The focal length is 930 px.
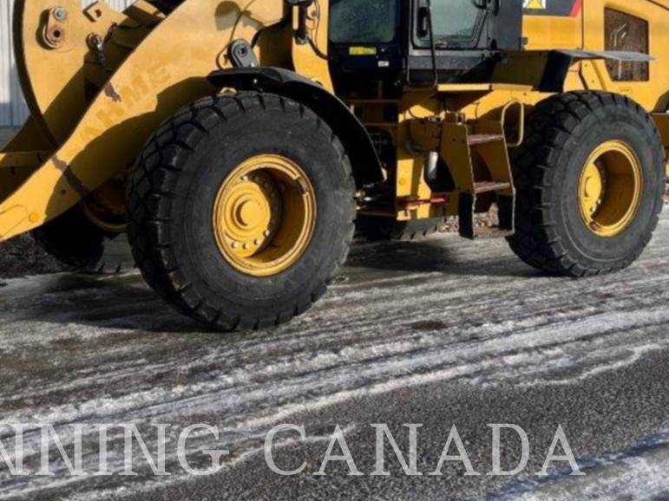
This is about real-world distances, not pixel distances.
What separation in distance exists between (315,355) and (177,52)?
5.45 feet

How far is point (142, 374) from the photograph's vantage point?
398 centimetres

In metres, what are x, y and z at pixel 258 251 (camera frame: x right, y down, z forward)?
(-0.39, 0.01, 4.75)

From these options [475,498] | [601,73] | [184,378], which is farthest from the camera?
[601,73]

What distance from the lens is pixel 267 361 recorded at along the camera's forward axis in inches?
166

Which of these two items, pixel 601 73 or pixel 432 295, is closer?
pixel 432 295

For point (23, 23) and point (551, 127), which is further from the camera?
point (551, 127)

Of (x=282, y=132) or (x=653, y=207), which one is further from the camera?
(x=653, y=207)

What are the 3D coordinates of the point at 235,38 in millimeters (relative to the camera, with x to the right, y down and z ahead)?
(-519, -1116, 4845)

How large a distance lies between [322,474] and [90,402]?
1.04 metres

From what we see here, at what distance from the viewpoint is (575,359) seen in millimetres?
4452

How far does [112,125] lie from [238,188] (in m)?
0.69

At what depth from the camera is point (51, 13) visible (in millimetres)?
4636

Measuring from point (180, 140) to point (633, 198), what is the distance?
338 cm

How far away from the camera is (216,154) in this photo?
4.31 meters

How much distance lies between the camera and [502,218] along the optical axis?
591cm

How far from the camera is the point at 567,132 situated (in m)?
5.82

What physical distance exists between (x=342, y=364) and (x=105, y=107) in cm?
165

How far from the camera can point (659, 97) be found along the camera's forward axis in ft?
24.9

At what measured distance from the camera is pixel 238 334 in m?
4.58

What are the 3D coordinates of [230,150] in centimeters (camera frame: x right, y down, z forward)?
(-49, -47, 435)

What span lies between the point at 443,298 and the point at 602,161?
1655 millimetres

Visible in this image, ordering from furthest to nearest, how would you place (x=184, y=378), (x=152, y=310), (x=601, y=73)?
(x=601, y=73) > (x=152, y=310) > (x=184, y=378)
